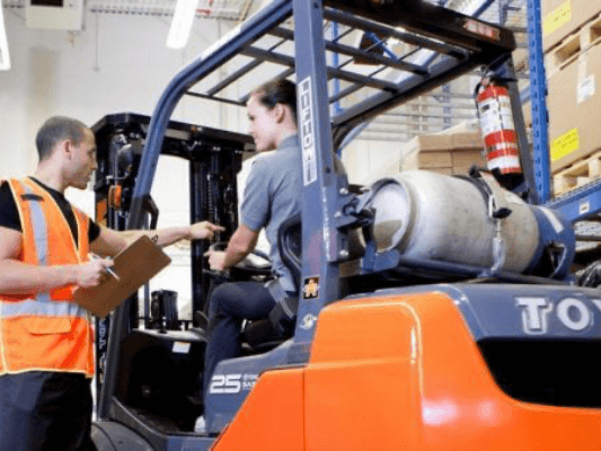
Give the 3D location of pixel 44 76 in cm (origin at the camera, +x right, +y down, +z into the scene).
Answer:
(-451, -263, 1653)

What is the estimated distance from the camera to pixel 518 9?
25.4 ft

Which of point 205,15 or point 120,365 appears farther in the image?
point 205,15

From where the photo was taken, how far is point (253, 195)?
3.50 metres

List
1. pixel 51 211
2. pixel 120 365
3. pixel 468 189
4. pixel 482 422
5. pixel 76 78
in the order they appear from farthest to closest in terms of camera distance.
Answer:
pixel 76 78 → pixel 120 365 → pixel 51 211 → pixel 468 189 → pixel 482 422

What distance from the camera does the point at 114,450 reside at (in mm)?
4103

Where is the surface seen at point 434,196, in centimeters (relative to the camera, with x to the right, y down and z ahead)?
(40, -9, 281)

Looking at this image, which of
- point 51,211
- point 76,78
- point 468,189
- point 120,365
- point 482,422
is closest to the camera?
point 482,422

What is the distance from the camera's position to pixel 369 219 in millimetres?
2861

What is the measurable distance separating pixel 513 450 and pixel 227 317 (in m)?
1.53

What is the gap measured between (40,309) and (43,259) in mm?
192

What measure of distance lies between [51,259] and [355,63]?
150 cm

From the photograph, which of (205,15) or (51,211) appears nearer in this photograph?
(51,211)

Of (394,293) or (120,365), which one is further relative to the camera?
(120,365)

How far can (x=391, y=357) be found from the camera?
8.45ft

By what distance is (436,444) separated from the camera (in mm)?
2446

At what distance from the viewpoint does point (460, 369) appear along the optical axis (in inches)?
99.0

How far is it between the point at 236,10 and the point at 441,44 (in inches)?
542

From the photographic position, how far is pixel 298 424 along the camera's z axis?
2.82 metres

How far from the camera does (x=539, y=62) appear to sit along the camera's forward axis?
5.83 metres

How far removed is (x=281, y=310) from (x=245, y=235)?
33 cm

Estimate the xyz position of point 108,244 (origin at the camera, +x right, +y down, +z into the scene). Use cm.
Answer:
(-88, 9, 432)

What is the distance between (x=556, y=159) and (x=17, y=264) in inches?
129
